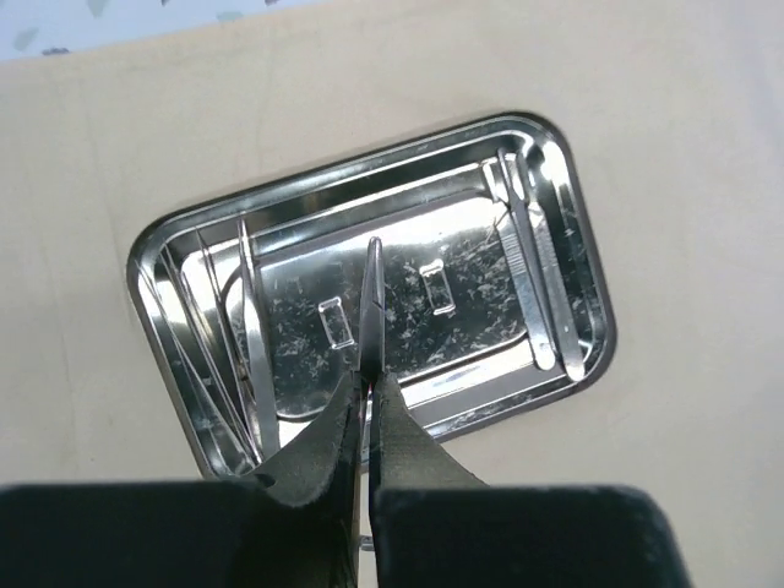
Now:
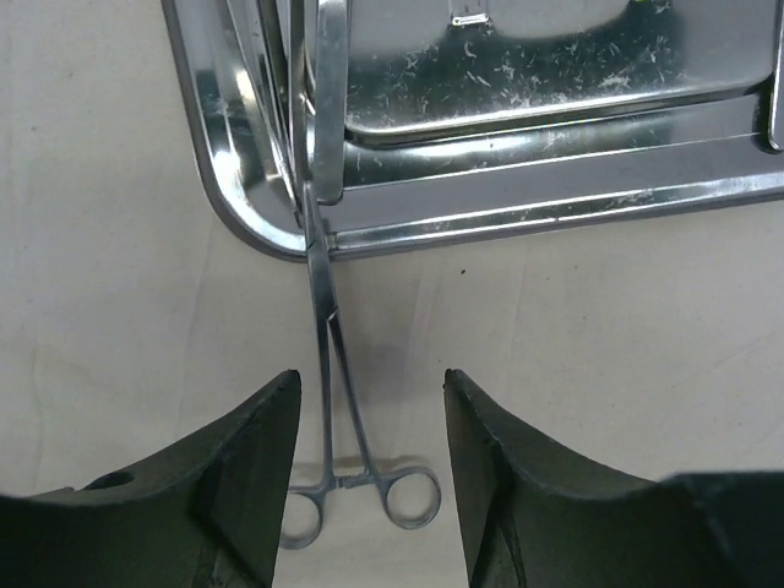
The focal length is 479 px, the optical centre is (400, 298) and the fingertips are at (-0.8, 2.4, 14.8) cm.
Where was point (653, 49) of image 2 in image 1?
[453, 336]
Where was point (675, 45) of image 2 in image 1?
[465, 331]
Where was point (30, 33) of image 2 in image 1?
[86, 405]
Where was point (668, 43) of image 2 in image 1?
[460, 331]
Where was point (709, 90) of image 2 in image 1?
[492, 349]
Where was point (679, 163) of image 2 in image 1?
[486, 391]
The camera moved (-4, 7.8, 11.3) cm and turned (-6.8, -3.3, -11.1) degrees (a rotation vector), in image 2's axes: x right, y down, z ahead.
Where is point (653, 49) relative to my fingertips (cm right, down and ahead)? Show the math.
Match in image 1: (453, 336)
Lens distortion: small
With the camera's turn undone = (453, 336) rotated by (6.8, 3.3, 11.1) degrees = (478, 292)
Disparity in y = 292 - 49 = 243 px
Pixels from centre = 292 - 298 = -6 px
Depth = (focal length * move down - pixels from centre * move ahead) / disparity = (479 * 7.8 - (-6) * 11.3) / 243 = (3736.2 - (-67.8)) / 243 = 3804 / 243 = 15.7 cm
Right of the camera ≈ 8.4 cm
Down from the camera ≈ -8.3 cm
Offset = (right, down, depth) - fingertips = (8.4, -8.3, 15.7) - (-0.8, 2.4, 14.8) = (9.2, -10.7, 0.9) cm
Would closing now pinch that exact spot? no
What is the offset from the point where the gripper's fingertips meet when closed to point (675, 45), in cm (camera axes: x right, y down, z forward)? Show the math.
Match in image 1: (465, 331)
Lens distortion: small
With the camera's turn undone = (465, 331) rotated by (6.8, 3.3, 11.1) degrees = (491, 289)
Disparity in y = 289 - 45 = 244 px
Pixels from centre = 289 - 298 = -9 px
Depth = (focal length * move down - pixels from centre * move ahead) / disparity = (479 * 7.8 - (-9) * 11.3) / 244 = (3736.2 - (-101.7)) / 244 = 3837.9 / 244 = 15.7 cm
Right of the camera ≈ 9.2 cm
Down from the camera ≈ -8.4 cm
Offset = (right, down, depth) - fingertips = (9.2, -8.4, 15.7) - (-0.8, 2.4, 14.8) = (10.0, -10.8, 0.9) cm
Would closing now pinch that exact spot? no
